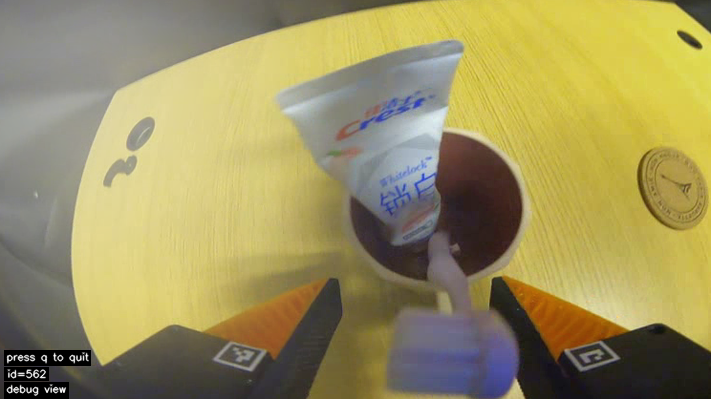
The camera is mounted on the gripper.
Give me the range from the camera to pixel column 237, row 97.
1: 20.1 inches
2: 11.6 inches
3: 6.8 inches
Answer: 2
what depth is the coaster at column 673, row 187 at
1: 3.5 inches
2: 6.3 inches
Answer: 2
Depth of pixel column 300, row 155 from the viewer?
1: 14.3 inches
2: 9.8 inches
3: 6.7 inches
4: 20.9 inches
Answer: 2
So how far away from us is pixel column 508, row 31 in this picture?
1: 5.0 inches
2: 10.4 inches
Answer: 2
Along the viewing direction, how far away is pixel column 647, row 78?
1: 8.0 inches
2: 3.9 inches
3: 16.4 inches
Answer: 1
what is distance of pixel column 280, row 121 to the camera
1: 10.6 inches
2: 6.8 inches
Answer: 1
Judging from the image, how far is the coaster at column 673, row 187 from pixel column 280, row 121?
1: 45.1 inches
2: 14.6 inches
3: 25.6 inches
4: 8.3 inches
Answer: 2
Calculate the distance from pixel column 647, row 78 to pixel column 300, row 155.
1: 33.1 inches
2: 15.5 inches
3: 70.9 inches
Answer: 2
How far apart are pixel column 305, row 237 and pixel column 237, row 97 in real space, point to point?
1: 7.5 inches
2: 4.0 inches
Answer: 1
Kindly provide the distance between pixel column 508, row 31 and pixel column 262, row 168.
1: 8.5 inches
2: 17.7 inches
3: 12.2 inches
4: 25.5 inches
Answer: 3
